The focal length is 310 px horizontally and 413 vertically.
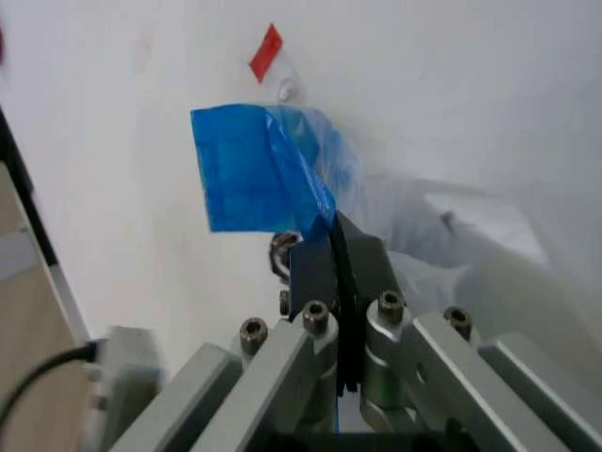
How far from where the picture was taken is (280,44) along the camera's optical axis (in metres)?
0.362

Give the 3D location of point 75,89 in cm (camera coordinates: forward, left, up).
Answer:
(62.8, 46.3, 21.4)

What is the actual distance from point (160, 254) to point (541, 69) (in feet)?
1.900

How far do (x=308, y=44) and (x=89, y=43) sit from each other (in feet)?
1.559

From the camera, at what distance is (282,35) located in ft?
1.177

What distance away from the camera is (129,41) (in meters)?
0.505

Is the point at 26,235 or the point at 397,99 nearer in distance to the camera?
the point at 397,99

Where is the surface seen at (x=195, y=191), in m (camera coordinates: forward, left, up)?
(0.490, 0.166, 0.043)

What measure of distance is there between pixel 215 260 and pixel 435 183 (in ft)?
1.115

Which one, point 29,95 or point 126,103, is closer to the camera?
point 126,103

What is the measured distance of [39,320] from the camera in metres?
1.763

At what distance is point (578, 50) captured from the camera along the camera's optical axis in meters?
0.229

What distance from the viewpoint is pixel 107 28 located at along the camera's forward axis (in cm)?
53.2

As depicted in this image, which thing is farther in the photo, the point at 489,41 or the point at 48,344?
the point at 48,344

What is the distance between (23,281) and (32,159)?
134.3 centimetres

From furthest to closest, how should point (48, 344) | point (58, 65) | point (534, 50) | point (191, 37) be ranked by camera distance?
point (48, 344)
point (58, 65)
point (191, 37)
point (534, 50)

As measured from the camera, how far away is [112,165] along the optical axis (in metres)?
0.607

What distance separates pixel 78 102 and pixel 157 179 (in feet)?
0.874

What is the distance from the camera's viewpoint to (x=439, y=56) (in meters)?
0.278

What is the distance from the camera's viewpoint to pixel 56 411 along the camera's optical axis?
5.594 ft

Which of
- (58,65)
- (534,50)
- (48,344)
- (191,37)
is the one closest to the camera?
(534,50)

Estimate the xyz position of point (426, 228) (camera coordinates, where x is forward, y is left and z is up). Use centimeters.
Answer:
(30.5, -12.8, -0.1)

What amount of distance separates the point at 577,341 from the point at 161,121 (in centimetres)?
55.9
